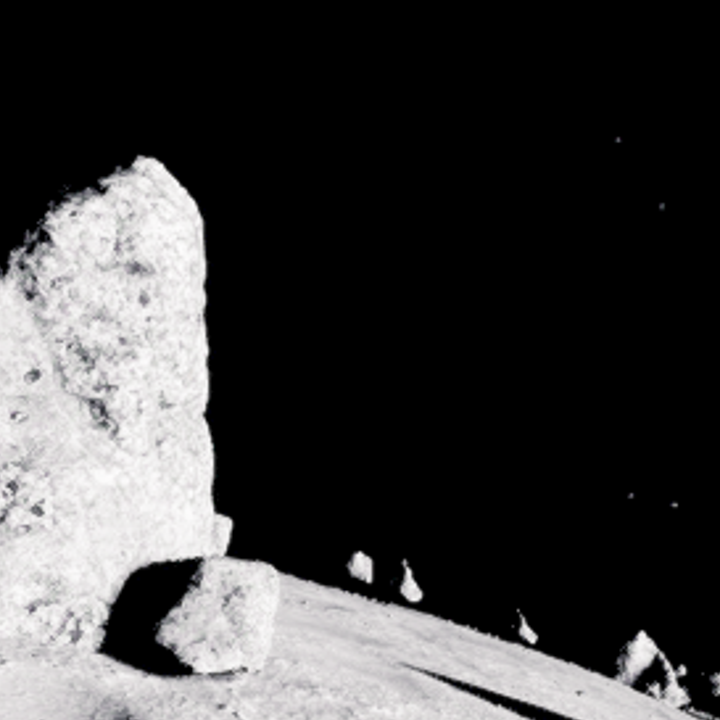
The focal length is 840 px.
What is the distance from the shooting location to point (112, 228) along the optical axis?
425 cm

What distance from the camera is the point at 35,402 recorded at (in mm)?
4025

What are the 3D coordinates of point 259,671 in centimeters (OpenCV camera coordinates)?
(-50, 161, 421)

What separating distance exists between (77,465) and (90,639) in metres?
0.80

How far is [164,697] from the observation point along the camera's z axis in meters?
3.48

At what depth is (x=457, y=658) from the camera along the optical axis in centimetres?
868

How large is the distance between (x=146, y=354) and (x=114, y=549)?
947mm

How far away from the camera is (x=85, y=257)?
4.11 meters

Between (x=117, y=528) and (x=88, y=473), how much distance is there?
30 cm

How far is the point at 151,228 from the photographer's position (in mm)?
4355

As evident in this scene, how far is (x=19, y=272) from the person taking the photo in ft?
13.1

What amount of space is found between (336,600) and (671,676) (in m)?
24.5

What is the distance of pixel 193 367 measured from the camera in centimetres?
489

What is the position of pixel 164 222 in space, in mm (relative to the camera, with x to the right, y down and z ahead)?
(-913, -616, 4417)

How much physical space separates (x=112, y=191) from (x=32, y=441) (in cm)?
124

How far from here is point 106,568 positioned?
4059 millimetres

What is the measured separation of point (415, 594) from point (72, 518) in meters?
10.3

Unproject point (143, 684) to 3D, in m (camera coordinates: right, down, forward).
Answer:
(-0.91, 1.41, 3.59)
